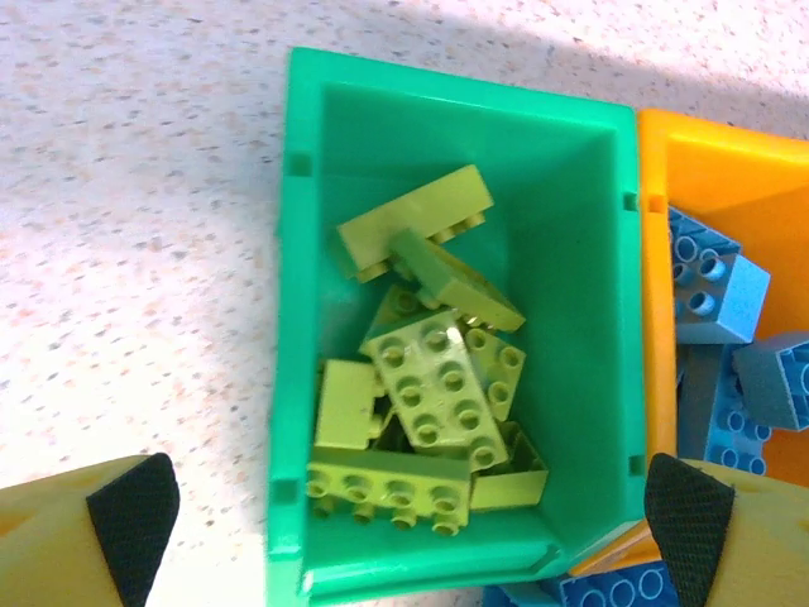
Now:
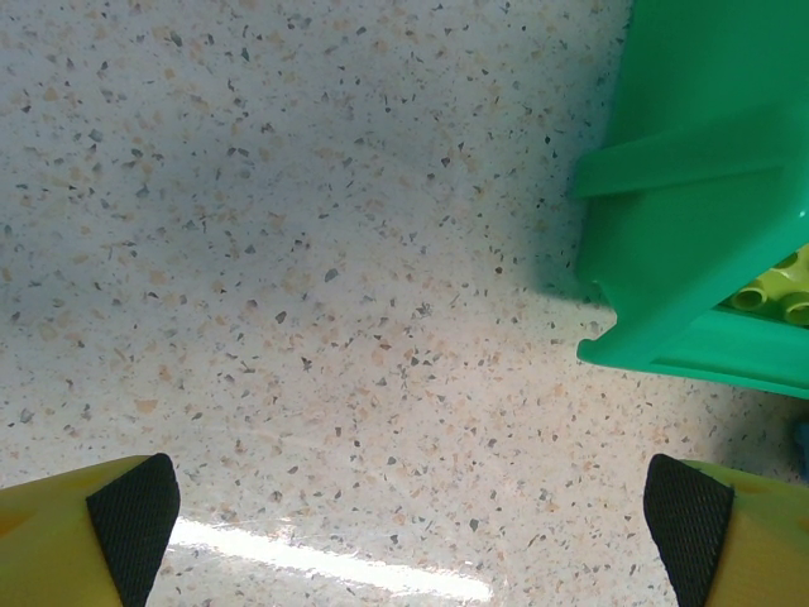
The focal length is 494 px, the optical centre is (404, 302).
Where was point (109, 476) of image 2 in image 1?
on the gripper
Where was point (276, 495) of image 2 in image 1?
out of view
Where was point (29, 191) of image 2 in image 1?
out of view
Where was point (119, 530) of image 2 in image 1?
on the gripper
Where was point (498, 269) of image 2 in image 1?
[209, 522]
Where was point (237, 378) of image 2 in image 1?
out of view
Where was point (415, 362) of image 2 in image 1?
out of view
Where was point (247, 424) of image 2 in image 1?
out of view
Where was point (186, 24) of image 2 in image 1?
out of view
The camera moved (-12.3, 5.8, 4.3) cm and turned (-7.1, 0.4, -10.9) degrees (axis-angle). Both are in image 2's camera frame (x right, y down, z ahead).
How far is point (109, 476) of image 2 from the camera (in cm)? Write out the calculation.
Same point in image 1: it moves with the camera, so can't triangulate
Depth by eye ≈ 7.9 cm
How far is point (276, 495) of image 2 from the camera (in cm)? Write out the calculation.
Same point in image 1: out of view, so can't triangulate
Depth by eye ≈ 14.5 cm
